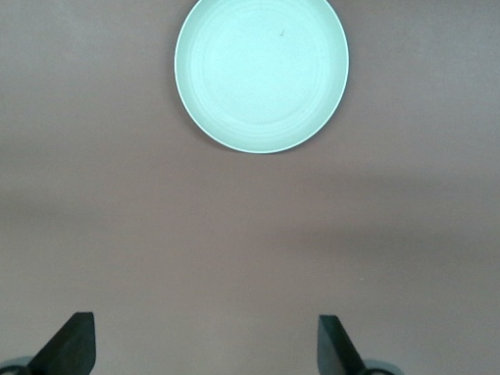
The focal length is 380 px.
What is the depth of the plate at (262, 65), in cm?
49.4
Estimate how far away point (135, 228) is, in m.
0.57
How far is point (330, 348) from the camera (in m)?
0.13
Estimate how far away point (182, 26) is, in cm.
48.0
